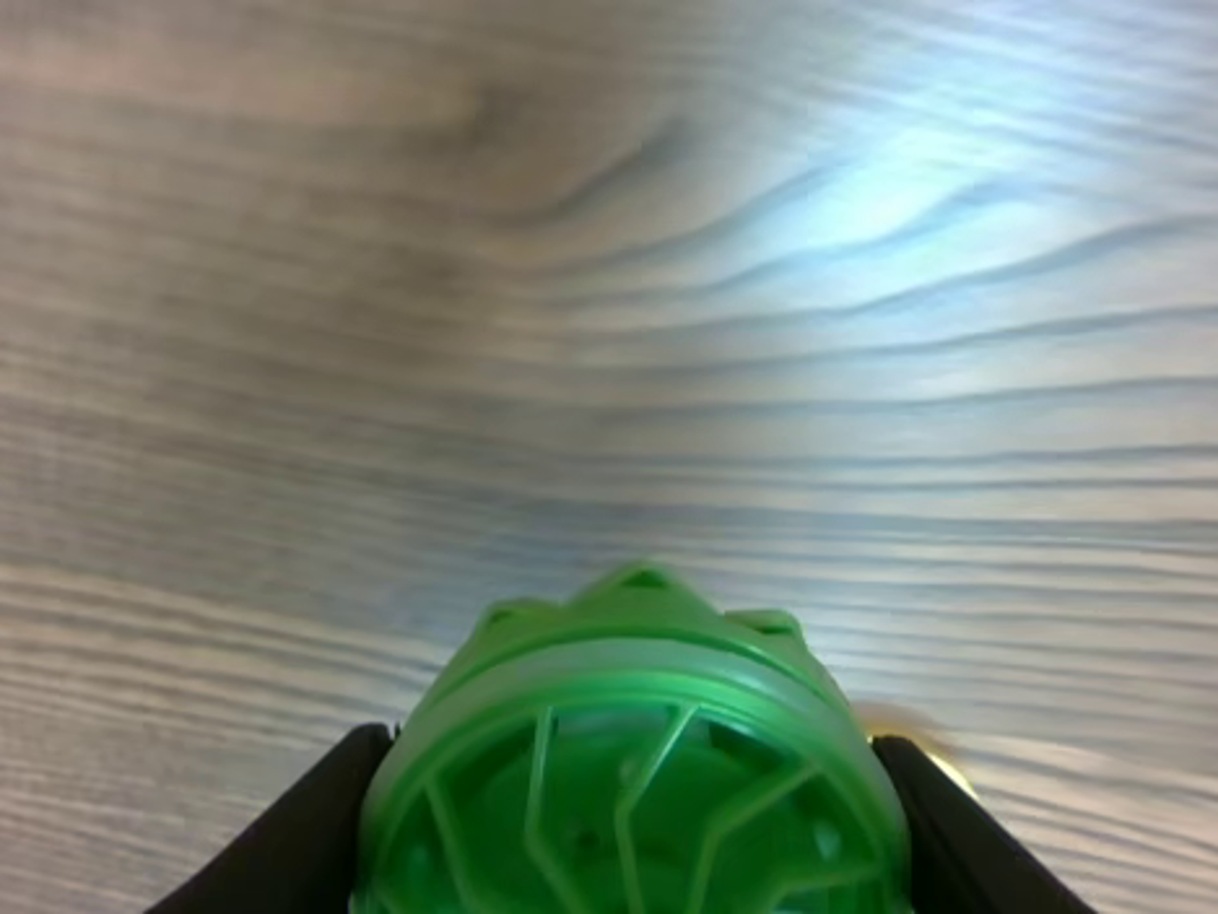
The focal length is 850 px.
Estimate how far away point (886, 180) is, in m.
0.162
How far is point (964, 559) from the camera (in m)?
0.186
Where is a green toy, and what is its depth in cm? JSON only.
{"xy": [632, 782], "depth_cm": 7.2}
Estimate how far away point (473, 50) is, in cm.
15.7
